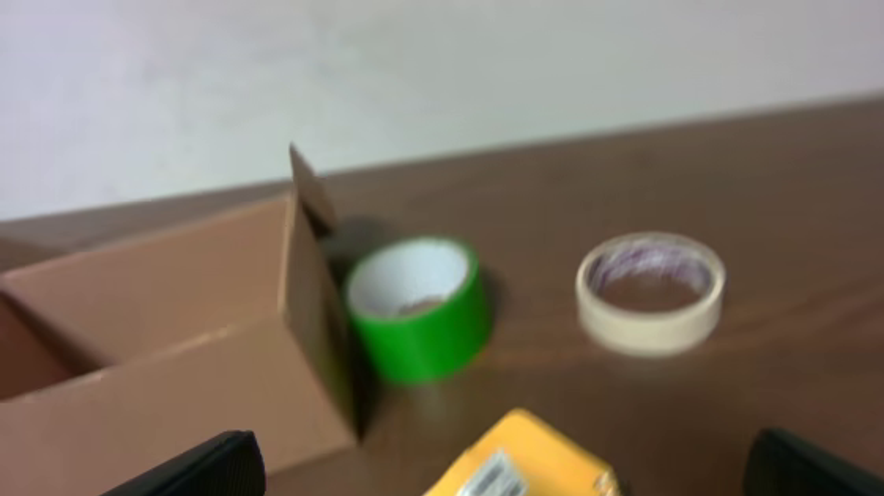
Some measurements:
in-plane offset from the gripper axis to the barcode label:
Left by 0.2 centimetres, then down by 11.1 centimetres
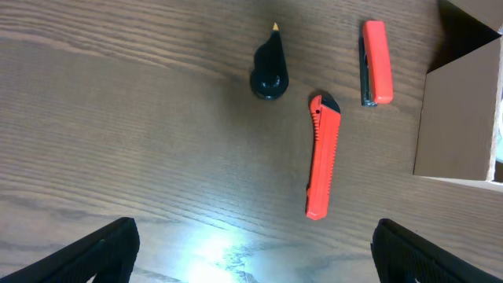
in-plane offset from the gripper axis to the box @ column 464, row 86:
Right by 22.0 centimetres, then up by 0.8 centimetres
